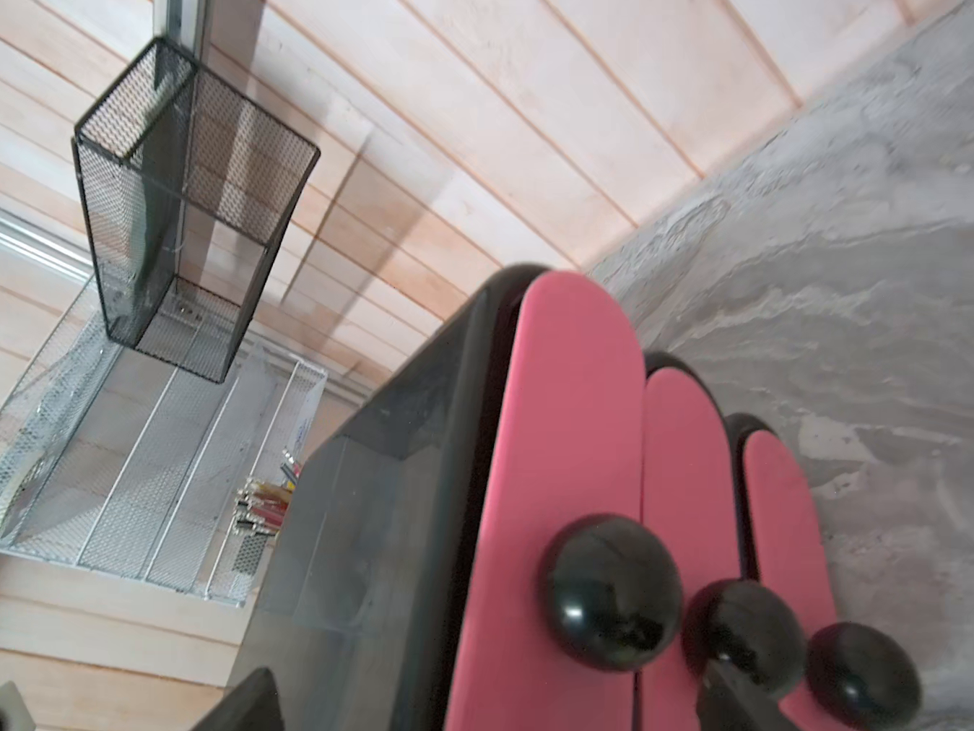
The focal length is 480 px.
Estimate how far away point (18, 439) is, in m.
0.533
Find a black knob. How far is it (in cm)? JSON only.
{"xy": [612, 583], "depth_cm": 9.9}
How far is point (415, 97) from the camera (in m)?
0.425
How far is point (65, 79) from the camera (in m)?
0.475
